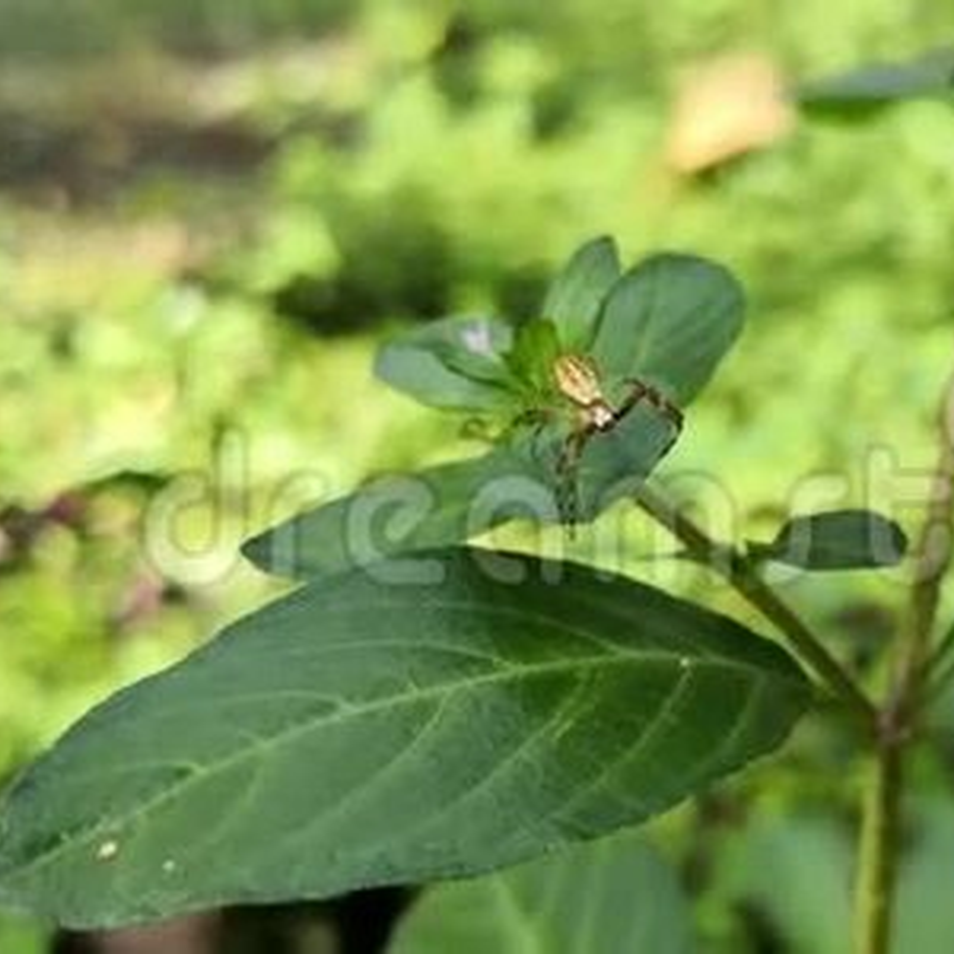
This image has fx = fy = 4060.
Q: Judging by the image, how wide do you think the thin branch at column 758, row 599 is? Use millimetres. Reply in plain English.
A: Width-wise, the thin branch at column 758, row 599 comes in at 2 mm.
